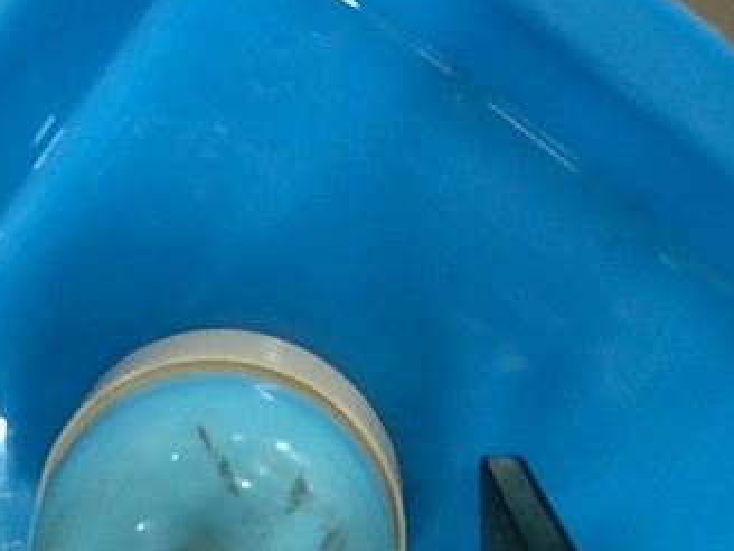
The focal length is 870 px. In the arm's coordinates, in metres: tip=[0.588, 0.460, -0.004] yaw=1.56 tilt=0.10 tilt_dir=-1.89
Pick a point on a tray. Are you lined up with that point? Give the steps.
Tray: at (249, 57)
Where the gripper would land: (225, 475)
Offset right in the picture: about 0.007 m
Offset up in the picture: about 0.078 m
Picture right, in the arm's axes = (cos(yaw), sin(yaw)) = (cos(1.56), sin(1.56)) = (0.011, 1.000)
Picture up, in the arm's axes = (-sin(yaw), cos(yaw)) = (-1.000, 0.011)
Move = offset right * picture right + offset up * picture up = 0.007 * (0.011, 1.000) + 0.078 * (-1.000, 0.011) = (-0.078, 0.008) m
Target = tip + move = (0.588, 0.460) + (-0.078, 0.008) = (0.510, 0.468) m
Length of the move = sqrt((-0.078)^2 + 0.008^2) = 0.078 m
Lined up (within 0.02 m)? 0.078 >= 0.02, so no
